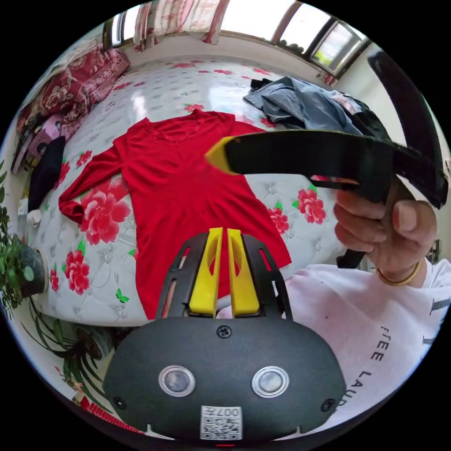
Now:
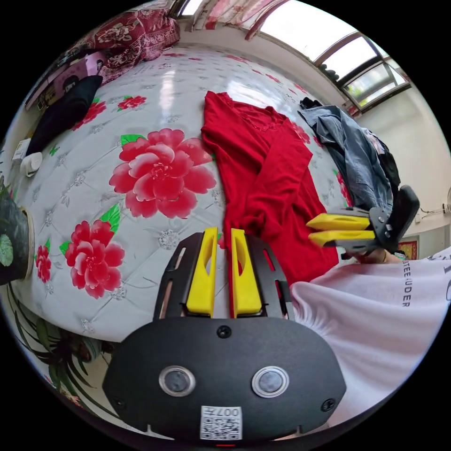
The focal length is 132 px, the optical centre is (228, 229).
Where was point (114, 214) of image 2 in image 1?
[82, 247]
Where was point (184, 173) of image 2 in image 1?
[111, 211]
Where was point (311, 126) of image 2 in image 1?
[260, 108]
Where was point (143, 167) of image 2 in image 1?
[91, 213]
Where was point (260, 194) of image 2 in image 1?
[163, 210]
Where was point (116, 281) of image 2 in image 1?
[88, 286]
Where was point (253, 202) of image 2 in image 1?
[157, 220]
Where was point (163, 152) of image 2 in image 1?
[100, 199]
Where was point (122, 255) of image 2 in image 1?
[88, 270]
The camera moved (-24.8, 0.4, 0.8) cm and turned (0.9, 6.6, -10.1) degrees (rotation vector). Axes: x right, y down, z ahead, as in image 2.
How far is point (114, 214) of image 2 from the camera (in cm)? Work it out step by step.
Same point in image 1: (82, 247)
Lens distortion: too large to triangulate
Depth by eye ~ 17.4 cm
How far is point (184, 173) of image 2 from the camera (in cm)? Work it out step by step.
Same point in image 1: (111, 211)
Lens distortion: too large to triangulate
Depth by eye ~ 22.8 cm
